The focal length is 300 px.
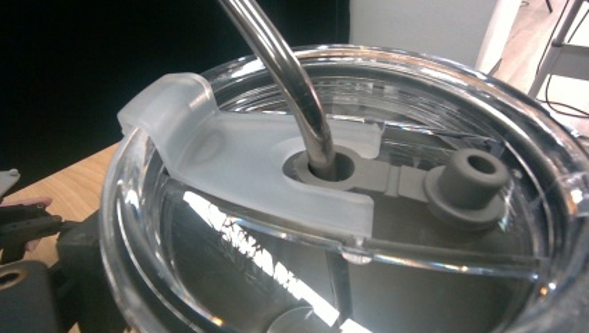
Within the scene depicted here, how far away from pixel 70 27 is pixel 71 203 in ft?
2.407

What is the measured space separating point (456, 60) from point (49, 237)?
180.5 centimetres

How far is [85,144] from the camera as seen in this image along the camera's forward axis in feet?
3.373

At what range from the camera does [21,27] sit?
799 mm

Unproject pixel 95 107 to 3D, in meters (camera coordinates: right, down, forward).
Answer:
(-0.668, -0.197, 1.008)

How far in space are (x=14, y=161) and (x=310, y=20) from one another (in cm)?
135.9

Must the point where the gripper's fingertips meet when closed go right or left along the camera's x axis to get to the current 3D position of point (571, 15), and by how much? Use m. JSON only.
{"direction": "right", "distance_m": 1.226}

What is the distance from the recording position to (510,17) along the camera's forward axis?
172.0 centimetres

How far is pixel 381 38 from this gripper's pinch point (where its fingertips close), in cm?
189.5

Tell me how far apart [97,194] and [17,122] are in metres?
0.680

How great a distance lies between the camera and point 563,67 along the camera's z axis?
1358 millimetres

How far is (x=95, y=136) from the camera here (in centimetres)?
104.1

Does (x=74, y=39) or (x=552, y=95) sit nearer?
(x=74, y=39)

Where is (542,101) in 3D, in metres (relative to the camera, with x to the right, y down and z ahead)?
(1.397, -0.361, 1.684)

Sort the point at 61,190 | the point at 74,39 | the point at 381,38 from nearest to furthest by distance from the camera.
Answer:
the point at 61,190 < the point at 74,39 < the point at 381,38

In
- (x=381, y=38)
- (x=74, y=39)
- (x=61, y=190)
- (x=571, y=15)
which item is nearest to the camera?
(x=61, y=190)

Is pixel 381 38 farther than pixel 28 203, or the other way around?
pixel 381 38

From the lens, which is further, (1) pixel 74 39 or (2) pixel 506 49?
(2) pixel 506 49

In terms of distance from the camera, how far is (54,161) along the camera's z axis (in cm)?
96.8

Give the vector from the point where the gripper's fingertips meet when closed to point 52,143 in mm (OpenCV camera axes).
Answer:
(-774, -78, 835)

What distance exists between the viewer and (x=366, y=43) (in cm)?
184.3

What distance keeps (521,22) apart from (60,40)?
11.131 ft

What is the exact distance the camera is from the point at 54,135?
94.4cm

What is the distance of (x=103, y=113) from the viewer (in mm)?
1034

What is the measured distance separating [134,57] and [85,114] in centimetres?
25.1

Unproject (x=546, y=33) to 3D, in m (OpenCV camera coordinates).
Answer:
(2.073, -1.086, 2.462)
